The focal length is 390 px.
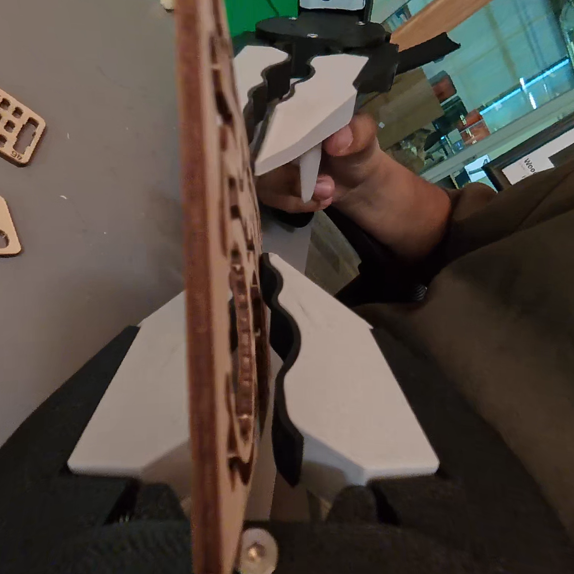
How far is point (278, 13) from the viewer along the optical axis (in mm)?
362

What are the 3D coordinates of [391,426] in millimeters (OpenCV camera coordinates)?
(19, 26, 73)

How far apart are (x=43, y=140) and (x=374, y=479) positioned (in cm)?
16.8

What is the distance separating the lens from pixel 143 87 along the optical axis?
0.739 ft

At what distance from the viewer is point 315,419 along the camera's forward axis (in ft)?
0.239

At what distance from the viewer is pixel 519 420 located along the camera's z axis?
205mm

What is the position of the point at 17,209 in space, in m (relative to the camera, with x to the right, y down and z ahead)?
(-0.094, -0.027, 0.128)

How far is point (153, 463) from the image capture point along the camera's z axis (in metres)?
0.063

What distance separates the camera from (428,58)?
2.018m

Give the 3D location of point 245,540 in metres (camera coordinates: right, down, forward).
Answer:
(-0.006, 0.035, 0.052)

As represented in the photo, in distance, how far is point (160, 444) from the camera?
0.217ft

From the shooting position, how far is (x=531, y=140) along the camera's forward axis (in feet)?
2.406

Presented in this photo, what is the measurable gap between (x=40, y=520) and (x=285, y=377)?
0.156 feet

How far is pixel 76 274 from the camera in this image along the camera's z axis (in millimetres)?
137
